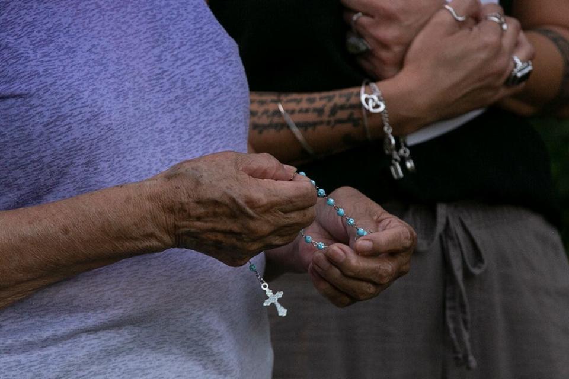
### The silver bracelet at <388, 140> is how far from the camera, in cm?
Somewhere near 87.7 cm.

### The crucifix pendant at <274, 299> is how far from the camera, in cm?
70.8 cm, roughly.

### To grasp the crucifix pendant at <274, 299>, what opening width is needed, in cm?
I'd estimate 1.2 cm.

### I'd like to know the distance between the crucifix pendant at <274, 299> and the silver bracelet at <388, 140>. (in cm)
Straight line: 21.4 cm.

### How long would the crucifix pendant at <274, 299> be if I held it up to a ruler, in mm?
Probably 23 mm.

